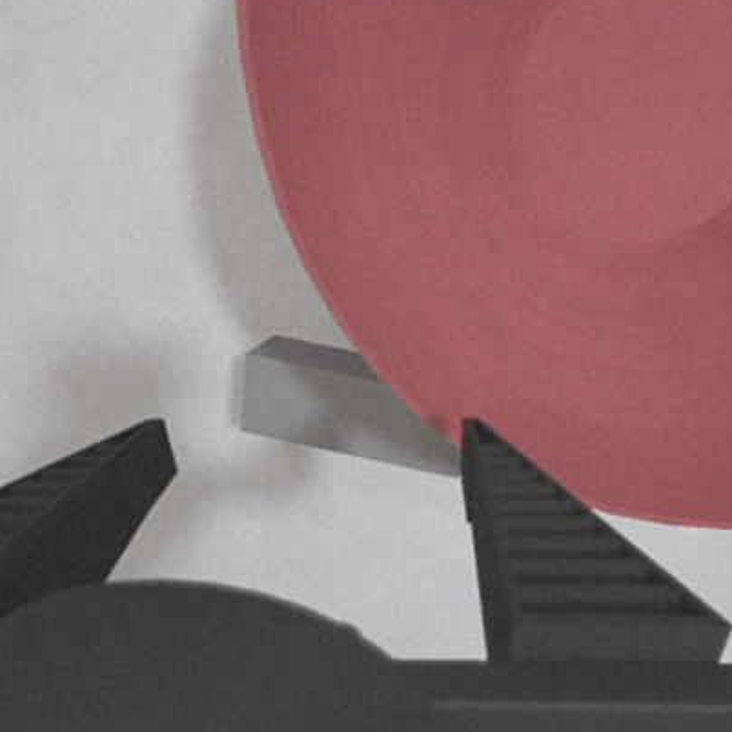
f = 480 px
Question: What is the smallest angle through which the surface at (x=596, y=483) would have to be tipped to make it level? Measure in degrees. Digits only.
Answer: 78

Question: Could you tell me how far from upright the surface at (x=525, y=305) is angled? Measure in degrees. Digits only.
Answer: 39

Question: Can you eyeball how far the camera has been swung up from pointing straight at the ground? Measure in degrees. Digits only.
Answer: 21

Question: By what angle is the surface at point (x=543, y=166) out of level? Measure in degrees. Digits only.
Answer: 0

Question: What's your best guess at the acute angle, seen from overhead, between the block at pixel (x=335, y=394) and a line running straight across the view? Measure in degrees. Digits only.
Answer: 9

